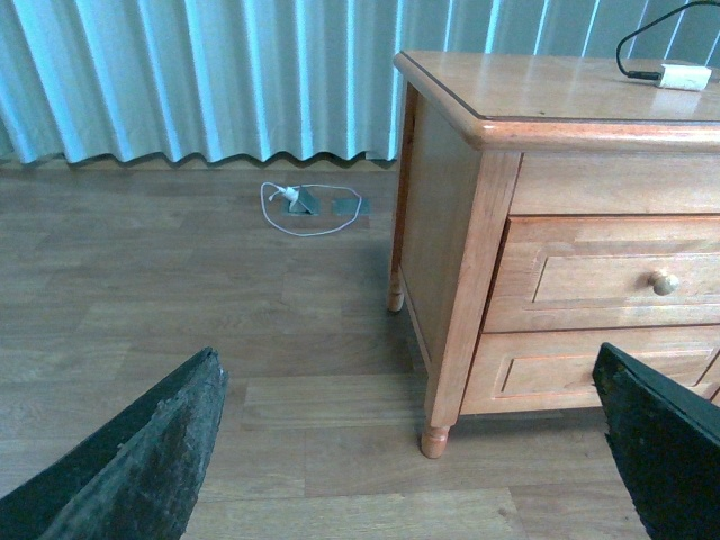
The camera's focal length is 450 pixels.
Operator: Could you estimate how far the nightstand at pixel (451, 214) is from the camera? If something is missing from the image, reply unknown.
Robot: Roughly 50cm.
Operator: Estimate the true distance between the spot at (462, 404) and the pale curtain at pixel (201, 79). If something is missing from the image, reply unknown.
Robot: Roughly 128cm in a straight line.
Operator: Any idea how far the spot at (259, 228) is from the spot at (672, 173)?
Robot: Around 101cm, point to point.
